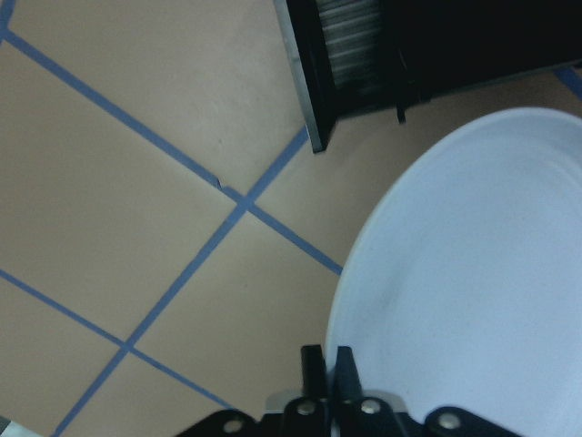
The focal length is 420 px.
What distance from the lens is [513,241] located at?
0.208 m

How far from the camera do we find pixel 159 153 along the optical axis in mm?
376

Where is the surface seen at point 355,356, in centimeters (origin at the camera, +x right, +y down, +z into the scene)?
(2.7, 6.0, 18.5)

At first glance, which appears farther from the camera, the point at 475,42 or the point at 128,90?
the point at 128,90

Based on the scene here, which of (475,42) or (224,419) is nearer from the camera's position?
(224,419)

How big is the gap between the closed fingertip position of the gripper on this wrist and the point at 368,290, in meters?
0.043

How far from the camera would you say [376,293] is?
0.192 metres

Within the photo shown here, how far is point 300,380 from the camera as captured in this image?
50.8 cm

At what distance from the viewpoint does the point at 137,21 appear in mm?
328

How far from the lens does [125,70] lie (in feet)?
1.123

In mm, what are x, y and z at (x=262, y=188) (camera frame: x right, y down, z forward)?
(-28, -29, 386)

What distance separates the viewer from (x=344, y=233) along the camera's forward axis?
15.90 inches

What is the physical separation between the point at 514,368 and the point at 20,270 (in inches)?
18.58

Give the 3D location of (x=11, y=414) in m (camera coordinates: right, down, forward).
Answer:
(-0.385, 0.266, 0.572)

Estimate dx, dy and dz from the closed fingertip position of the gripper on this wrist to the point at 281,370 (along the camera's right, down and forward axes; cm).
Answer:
(-2.7, 12.2, 34.2)

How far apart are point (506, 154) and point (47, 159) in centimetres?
37.6

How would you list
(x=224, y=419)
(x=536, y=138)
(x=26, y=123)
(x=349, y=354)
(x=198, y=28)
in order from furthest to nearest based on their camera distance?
(x=26, y=123) → (x=198, y=28) → (x=536, y=138) → (x=349, y=354) → (x=224, y=419)

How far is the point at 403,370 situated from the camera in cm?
20.3

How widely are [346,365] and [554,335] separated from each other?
143 millimetres

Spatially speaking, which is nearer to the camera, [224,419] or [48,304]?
[224,419]

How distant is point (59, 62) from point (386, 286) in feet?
1.045

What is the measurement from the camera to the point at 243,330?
47.3 cm

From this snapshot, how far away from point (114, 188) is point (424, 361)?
0.317 meters

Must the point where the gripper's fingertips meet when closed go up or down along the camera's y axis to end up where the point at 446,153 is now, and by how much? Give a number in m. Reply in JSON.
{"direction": "up", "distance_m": 0.086}

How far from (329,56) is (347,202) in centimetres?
12.8

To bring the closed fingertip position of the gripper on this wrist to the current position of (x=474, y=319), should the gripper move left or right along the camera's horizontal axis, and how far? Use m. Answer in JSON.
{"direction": "right", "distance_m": 0.078}

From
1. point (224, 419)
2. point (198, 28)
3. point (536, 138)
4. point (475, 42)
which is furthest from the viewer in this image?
point (198, 28)
